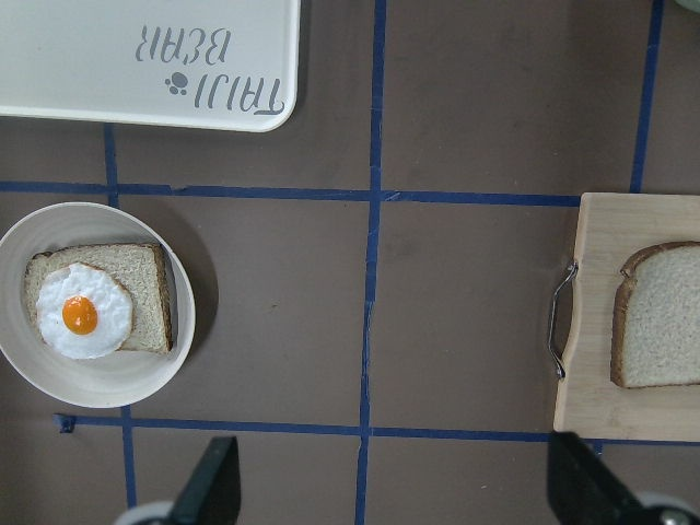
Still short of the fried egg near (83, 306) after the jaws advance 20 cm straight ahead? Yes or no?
yes
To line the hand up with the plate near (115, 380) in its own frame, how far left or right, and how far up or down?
left 24.6 cm; down 9.5 cm
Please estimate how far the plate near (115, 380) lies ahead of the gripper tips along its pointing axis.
33.1 cm
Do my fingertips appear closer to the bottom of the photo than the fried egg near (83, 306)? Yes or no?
yes
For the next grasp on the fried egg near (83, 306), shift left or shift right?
left
